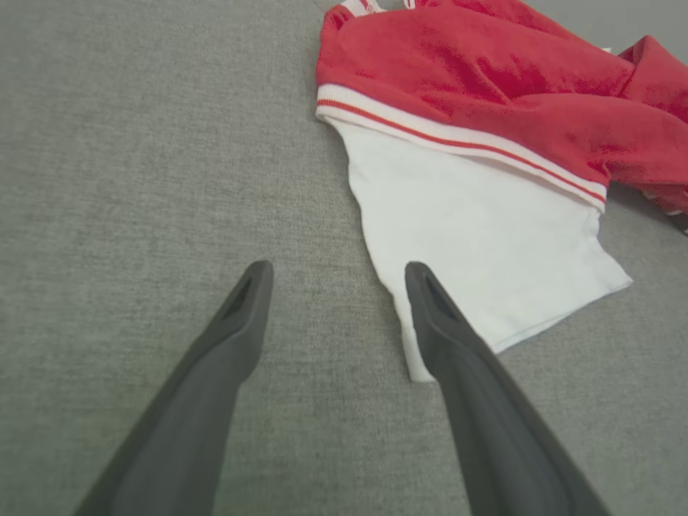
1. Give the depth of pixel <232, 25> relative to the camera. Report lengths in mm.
about 178 mm
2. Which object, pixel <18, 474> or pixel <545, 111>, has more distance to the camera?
pixel <545, 111>
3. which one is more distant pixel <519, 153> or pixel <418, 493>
pixel <519, 153>
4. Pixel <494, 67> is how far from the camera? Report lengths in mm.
about 178 mm
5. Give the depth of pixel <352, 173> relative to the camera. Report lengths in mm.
about 150 mm
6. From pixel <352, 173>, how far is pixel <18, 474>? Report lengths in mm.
about 141 mm
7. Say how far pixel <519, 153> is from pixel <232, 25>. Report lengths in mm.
about 164 mm
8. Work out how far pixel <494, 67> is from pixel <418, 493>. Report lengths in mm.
about 195 mm
